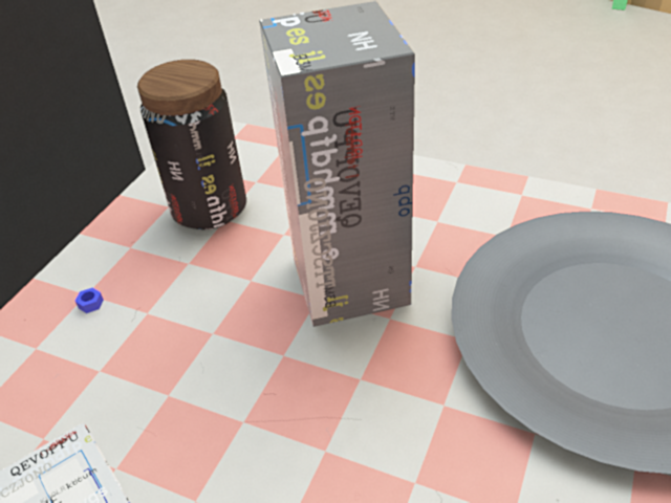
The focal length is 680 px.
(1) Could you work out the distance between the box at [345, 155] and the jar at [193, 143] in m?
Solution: 0.155 meters.
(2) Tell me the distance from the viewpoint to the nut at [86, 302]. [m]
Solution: 0.484 meters.
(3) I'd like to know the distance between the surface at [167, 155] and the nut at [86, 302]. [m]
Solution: 0.120 meters.
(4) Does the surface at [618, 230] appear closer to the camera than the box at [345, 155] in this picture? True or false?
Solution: False.
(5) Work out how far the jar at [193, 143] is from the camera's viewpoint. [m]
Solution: 0.486 meters.
